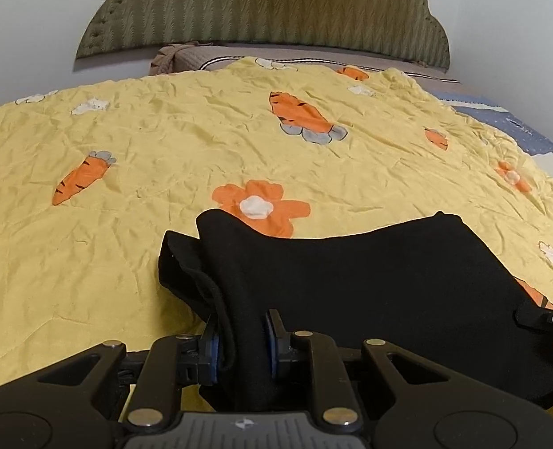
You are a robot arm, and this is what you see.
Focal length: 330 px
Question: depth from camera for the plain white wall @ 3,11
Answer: Approx. 70.3 cm.

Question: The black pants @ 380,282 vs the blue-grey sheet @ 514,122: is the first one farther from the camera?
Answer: No.

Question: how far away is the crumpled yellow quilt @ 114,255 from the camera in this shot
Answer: Approx. 25.0 cm.

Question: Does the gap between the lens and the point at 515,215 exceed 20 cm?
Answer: Yes.

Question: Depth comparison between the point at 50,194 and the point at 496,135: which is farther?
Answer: The point at 496,135.

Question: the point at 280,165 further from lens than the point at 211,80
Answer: No.

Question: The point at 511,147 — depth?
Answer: Approx. 67.7 cm.

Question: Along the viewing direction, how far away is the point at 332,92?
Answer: Approx. 66.1 cm.

